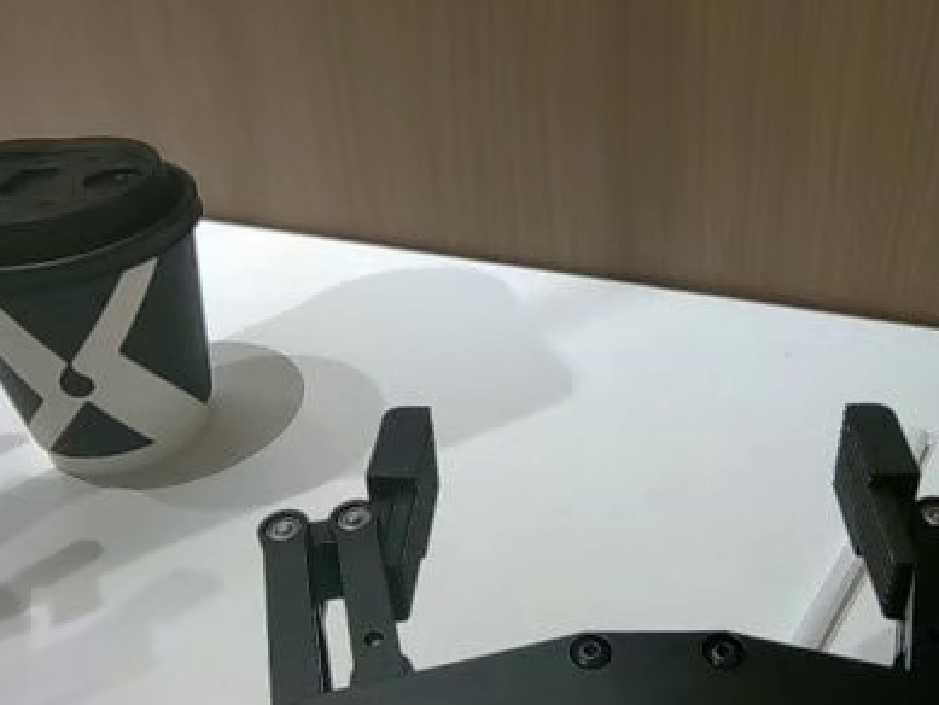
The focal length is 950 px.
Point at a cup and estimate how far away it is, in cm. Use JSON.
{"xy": [59, 249], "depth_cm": 29.7}
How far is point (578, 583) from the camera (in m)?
0.307
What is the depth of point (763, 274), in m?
0.429
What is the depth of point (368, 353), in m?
0.412
